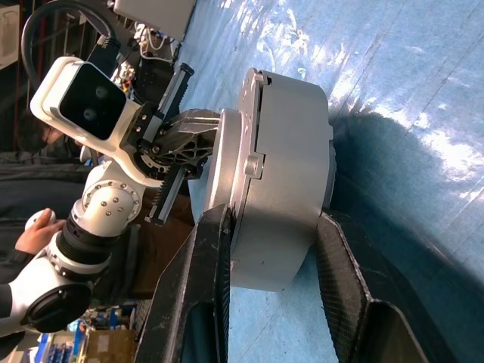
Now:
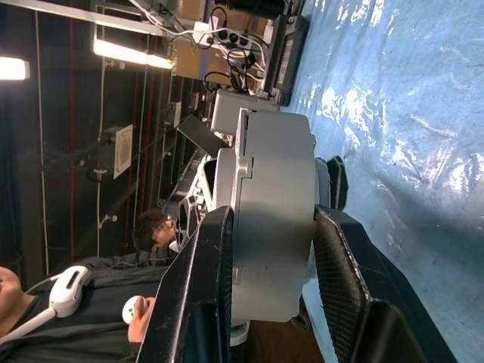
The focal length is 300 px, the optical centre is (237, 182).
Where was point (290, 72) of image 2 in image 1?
out of view
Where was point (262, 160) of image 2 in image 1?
moved
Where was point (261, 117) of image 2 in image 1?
moved
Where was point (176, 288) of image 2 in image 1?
on the gripper
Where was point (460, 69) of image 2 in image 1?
out of view
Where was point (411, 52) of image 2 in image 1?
out of view
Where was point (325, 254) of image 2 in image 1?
on the gripper
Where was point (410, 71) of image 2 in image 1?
out of view
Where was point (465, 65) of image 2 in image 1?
out of view
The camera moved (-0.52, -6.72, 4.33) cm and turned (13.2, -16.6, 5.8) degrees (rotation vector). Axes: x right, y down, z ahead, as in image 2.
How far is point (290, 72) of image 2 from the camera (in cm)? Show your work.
Match in image 1: out of view, so can't triangulate
Depth ≈ 61.8 cm
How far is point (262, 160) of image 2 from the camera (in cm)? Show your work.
Match in image 1: it moved, so can't triangulate
Depth ≈ 9.7 cm
